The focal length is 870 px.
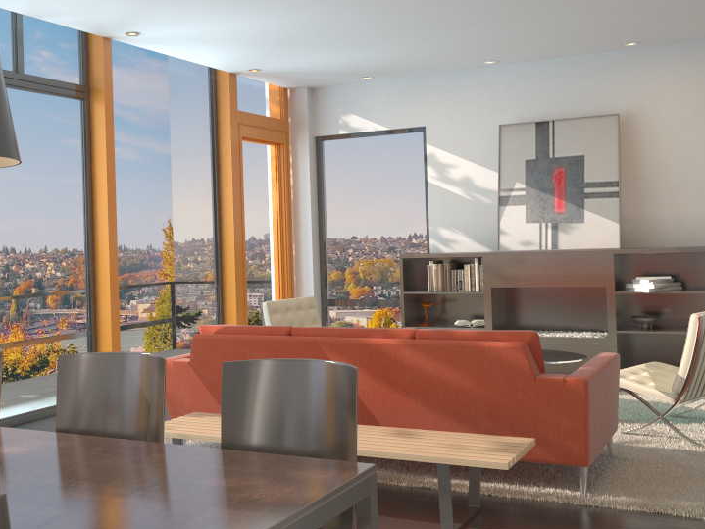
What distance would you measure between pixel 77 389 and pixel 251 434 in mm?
730

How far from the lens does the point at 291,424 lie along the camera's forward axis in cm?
276

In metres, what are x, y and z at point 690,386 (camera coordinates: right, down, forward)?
(2.06, 0.74, 5.45)

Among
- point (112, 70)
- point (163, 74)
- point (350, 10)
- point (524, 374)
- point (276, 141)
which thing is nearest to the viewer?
point (524, 374)

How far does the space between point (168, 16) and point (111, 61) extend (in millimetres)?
945

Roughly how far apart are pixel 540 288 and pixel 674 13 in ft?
9.06

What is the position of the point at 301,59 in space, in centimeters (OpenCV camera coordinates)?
(-51, -204, 856)

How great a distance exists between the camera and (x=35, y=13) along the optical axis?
6462 millimetres

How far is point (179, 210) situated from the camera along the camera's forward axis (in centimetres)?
858

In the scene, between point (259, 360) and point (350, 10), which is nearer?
point (259, 360)

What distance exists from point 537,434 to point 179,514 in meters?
2.75

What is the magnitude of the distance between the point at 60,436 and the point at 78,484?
646mm

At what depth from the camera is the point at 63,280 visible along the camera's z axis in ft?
23.4

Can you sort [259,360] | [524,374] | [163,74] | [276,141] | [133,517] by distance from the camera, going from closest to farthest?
[133,517] → [259,360] → [524,374] → [163,74] → [276,141]

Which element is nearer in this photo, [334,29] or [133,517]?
[133,517]

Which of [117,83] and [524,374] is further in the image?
[117,83]

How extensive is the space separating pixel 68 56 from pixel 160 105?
1.27 metres

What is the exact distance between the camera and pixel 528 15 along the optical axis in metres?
7.19

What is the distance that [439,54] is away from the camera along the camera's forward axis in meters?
8.61

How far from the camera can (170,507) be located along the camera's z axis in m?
2.10

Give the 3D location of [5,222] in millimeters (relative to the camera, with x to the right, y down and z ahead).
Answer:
(-2669, -323, 6565)

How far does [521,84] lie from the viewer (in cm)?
919

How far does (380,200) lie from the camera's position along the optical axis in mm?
10023
